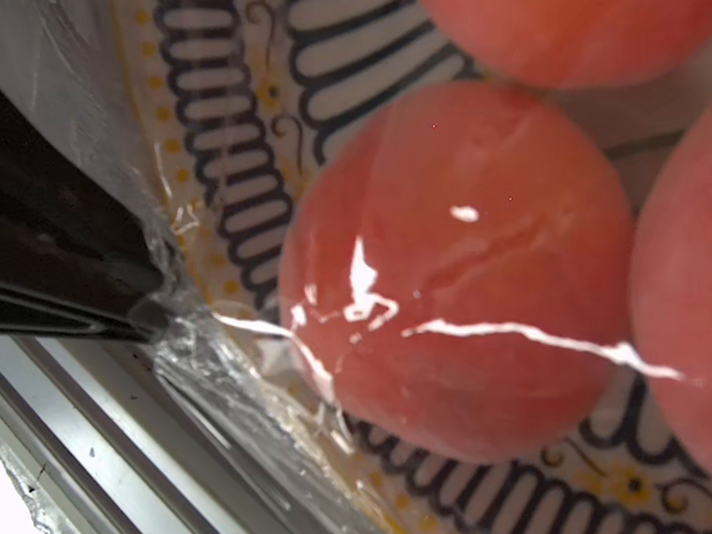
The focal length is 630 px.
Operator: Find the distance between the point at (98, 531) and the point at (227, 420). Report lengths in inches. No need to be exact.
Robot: 4
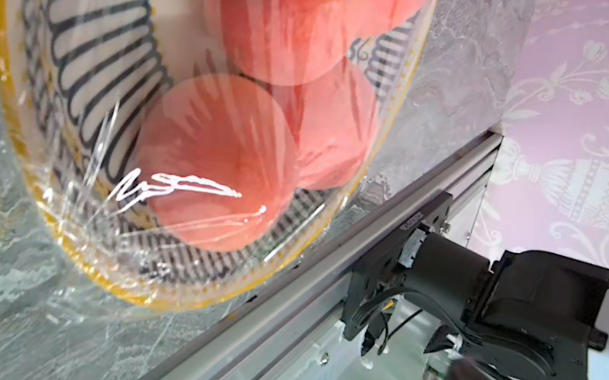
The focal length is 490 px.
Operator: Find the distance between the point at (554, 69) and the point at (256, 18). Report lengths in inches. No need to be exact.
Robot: 25
